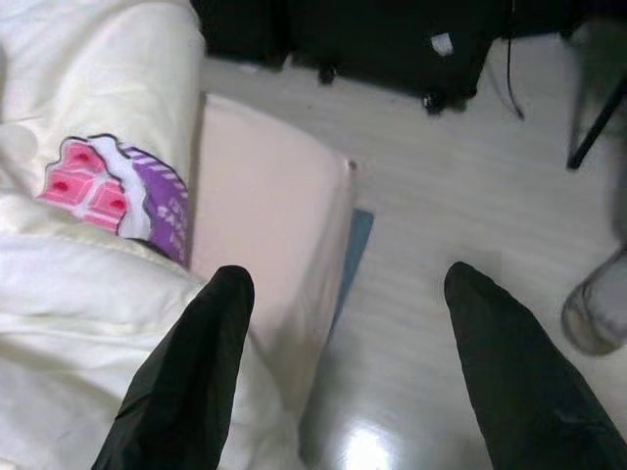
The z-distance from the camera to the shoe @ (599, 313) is 68.8 centimeters.
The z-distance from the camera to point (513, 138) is 91.3 centimeters.
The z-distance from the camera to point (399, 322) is 75.2 centimeters.
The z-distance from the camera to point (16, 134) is 28.1 centimeters.
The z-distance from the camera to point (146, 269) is 22.6 centimeters.
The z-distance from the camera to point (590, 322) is 69.4 centimeters.
